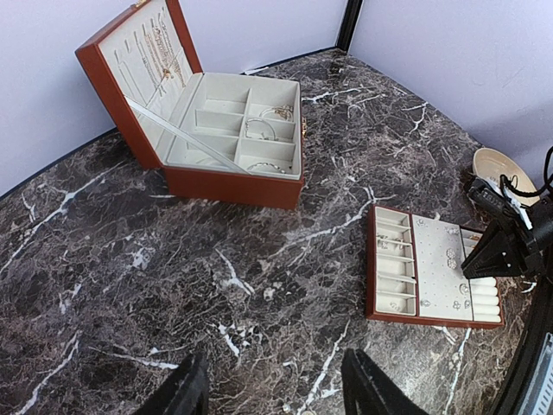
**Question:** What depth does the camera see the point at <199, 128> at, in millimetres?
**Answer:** Around 466 millimetres

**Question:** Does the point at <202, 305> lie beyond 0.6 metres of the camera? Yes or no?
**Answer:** No

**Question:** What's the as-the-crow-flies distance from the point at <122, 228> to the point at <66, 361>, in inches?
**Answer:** Around 7.2 inches

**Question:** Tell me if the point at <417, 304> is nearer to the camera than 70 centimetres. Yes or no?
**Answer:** Yes

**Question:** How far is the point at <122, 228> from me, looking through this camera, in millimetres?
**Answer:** Around 352 millimetres

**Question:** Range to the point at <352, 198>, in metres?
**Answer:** Around 0.423 metres

